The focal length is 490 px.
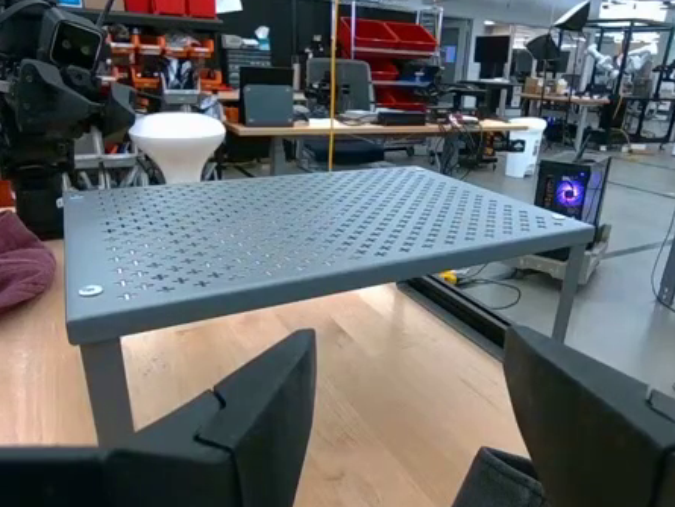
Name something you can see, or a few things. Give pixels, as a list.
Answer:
- grey perforated metal stand (314, 228)

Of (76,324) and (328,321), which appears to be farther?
(328,321)

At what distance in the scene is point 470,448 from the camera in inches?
13.06

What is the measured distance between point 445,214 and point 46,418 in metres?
0.32

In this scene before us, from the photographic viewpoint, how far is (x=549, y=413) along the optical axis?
82mm

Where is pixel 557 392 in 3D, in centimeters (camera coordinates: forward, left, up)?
(8.0, -3.7, -2.3)

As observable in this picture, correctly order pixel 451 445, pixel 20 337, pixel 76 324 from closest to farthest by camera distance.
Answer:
pixel 76 324 < pixel 451 445 < pixel 20 337

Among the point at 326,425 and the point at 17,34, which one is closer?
the point at 326,425

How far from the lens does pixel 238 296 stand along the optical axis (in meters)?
0.24

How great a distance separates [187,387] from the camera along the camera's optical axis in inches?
14.86

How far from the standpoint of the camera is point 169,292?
23.1 centimetres

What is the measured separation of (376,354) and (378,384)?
42 mm

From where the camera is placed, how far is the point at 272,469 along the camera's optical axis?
0.07m

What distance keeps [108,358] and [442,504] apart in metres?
0.21

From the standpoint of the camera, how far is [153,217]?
0.33 m

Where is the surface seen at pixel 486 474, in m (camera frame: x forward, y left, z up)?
(0.206, -0.065, -0.096)

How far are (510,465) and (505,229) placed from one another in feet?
0.57

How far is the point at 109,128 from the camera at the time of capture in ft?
1.71
